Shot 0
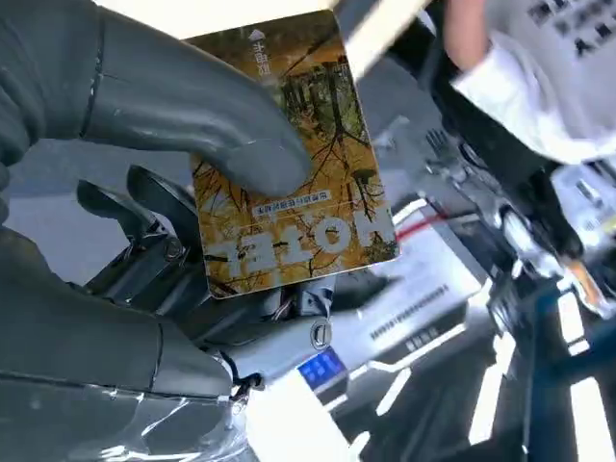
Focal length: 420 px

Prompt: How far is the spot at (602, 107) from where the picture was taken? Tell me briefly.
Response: Looks like 68.9 cm.

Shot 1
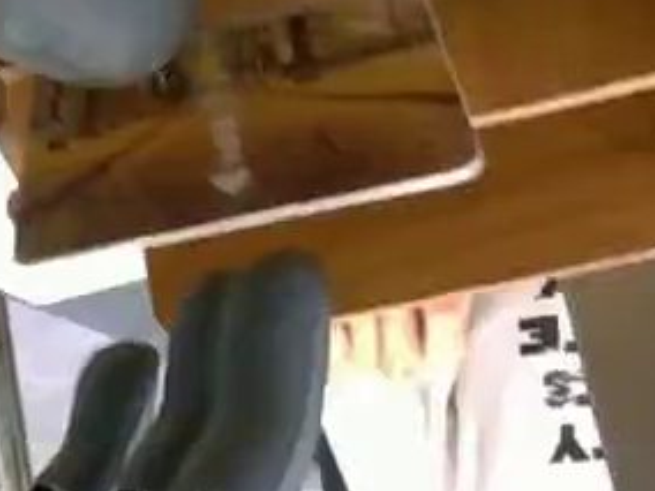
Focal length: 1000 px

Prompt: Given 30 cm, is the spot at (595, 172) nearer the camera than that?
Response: yes

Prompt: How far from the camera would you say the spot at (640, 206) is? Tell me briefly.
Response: 17.1 cm from the camera.

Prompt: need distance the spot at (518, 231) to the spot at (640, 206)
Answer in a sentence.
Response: My estimate is 1.9 cm.

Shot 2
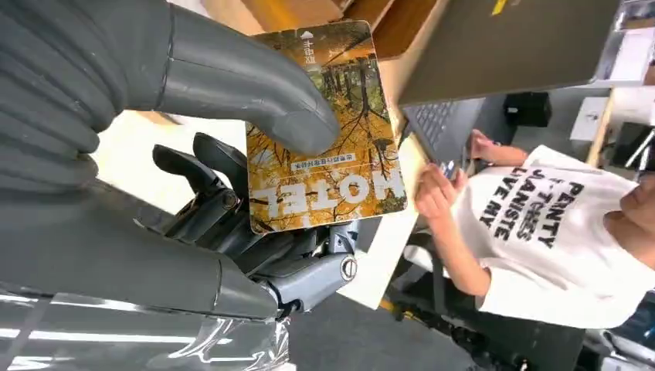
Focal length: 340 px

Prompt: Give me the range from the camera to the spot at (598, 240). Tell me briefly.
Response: Around 67.0 cm.

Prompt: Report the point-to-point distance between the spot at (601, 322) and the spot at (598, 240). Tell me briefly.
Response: 16.9 cm

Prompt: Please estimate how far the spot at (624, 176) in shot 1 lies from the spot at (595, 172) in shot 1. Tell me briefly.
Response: approx 0.4 cm

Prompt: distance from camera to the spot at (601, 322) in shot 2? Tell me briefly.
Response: Roughly 67.7 cm.

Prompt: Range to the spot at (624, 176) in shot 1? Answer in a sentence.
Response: It's 17.4 cm away.

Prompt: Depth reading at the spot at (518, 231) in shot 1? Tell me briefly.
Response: 17.3 cm or so.

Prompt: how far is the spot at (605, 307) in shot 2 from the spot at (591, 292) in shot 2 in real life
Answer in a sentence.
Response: I get 4.1 cm.

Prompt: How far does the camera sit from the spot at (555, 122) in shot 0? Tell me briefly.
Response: 71.4 cm.

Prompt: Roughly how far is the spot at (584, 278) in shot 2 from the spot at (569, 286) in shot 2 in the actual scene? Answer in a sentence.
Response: It's about 3.1 cm.

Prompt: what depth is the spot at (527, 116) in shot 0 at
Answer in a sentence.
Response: It's about 71.9 cm away.

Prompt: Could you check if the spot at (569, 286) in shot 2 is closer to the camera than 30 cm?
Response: no

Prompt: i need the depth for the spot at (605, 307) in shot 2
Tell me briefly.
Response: Estimated at 66.3 cm.

